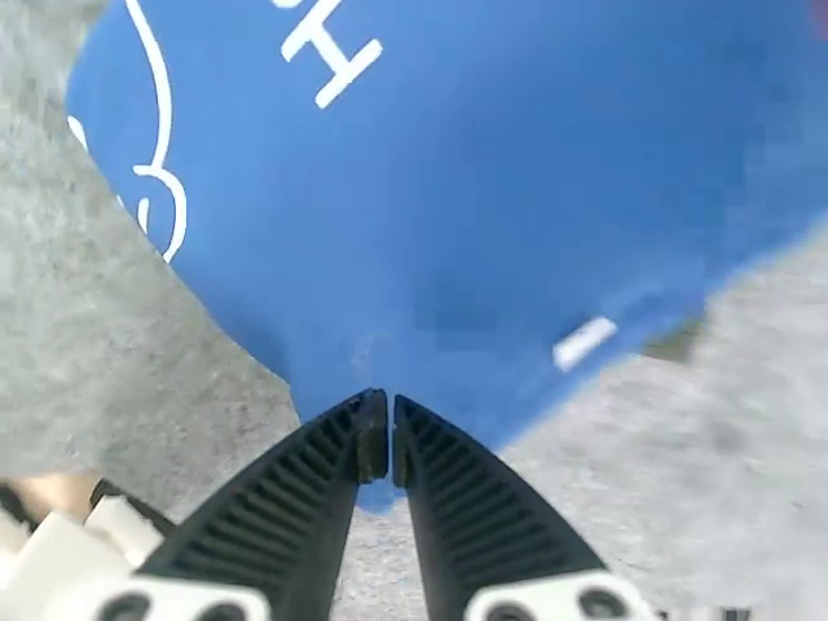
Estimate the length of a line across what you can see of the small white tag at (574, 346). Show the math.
Actual size ~ 1.6 cm
Opposite edges: (555, 363), (608, 320)
Apparent size = sqrt((608 - 555)**2 + (363 - 320)**2) = 68 px
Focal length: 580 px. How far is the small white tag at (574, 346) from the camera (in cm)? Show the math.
Distance = focal length * actual size / apparent size = 580 * 1.6 / 68 = 13.6 cm
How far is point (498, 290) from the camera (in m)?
0.144
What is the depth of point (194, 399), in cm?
23.5
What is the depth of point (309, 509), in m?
0.095
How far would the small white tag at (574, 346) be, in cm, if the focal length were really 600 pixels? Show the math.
Distance = focal length * actual size / apparent size = 600 * 1.6 / 68 = 14.1 cm
